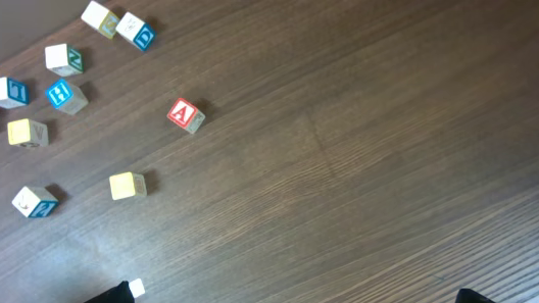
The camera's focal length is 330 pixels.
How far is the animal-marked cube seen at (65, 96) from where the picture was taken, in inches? around 16.9 in
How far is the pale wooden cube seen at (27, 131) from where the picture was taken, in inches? around 16.9 in
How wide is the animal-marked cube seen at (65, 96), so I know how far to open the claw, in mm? around 39 mm
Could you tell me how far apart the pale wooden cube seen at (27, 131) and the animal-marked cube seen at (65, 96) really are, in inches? around 2.7 in
